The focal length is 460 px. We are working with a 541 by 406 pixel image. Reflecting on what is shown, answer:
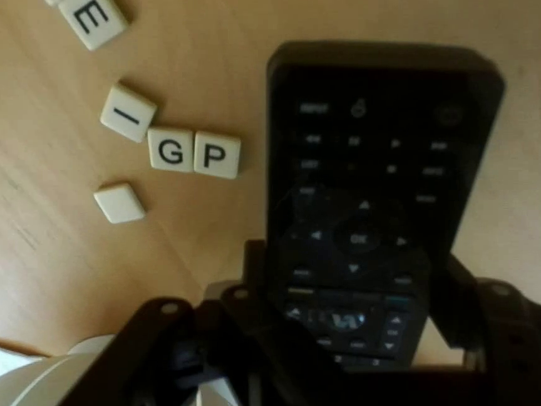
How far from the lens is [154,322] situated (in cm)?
10.9

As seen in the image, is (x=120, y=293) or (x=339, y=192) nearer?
(x=339, y=192)

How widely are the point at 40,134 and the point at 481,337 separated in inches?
7.32

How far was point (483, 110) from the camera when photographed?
0.116 meters

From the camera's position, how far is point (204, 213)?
0.212 meters

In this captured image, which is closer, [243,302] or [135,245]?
[243,302]

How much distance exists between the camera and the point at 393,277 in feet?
0.484

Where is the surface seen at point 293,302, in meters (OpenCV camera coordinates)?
(0.008, 0.034, 0.155)

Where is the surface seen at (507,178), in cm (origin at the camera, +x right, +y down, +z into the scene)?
(9.1, -0.9, 18.0)

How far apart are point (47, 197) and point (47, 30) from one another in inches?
3.27

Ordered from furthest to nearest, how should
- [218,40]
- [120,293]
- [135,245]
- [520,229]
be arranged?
[120,293] → [135,245] → [520,229] → [218,40]

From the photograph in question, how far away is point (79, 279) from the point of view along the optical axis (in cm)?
25.3

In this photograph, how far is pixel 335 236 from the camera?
14.1 centimetres

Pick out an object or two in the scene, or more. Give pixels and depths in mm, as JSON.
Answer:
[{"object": "short slim black plastic remote", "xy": [376, 186], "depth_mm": 132}]

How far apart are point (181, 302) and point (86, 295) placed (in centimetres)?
16.8

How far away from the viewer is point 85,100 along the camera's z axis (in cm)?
18.6

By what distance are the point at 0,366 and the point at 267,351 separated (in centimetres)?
29.7

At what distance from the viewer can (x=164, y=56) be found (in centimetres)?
17.0
